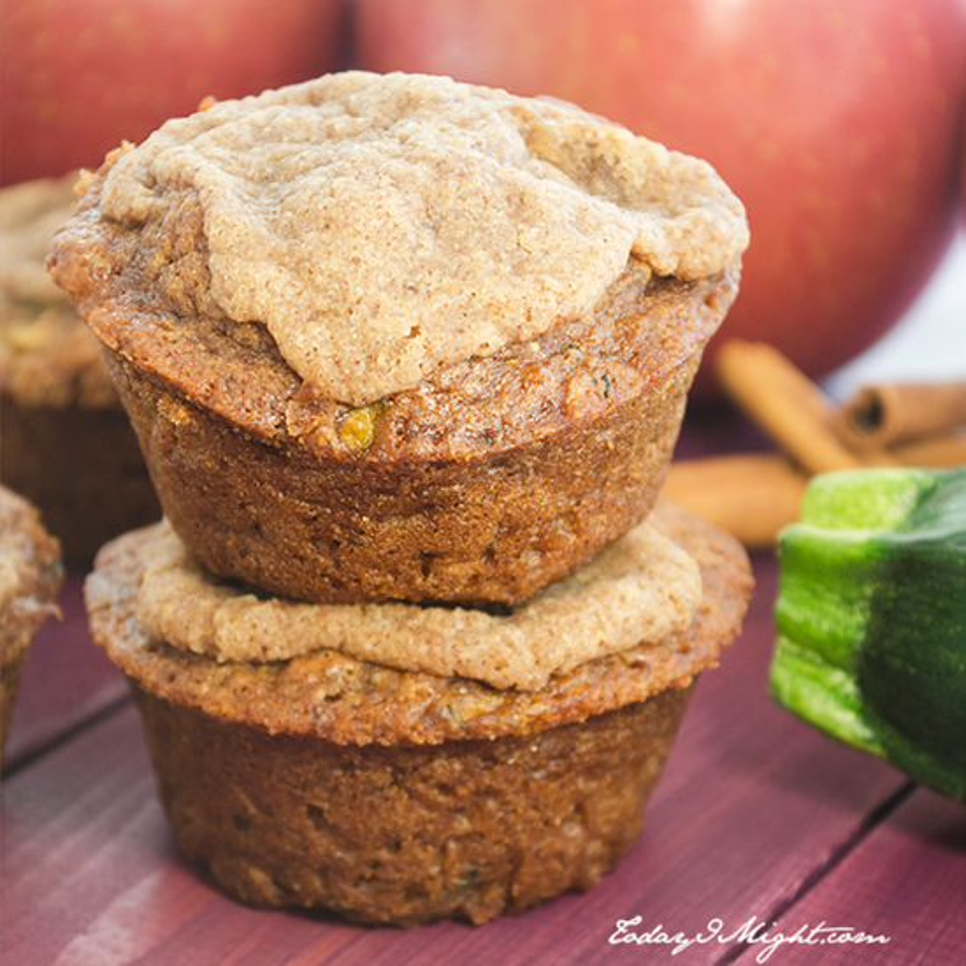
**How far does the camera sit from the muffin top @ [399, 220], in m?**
around 0.197 m

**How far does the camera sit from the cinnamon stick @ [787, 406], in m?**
around 0.331 m

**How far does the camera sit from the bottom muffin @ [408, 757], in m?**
around 0.212 m

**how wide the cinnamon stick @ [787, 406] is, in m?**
around 0.012 m

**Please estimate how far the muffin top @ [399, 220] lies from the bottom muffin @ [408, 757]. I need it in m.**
around 0.057 m

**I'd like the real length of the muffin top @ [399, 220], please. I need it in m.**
around 0.070 m

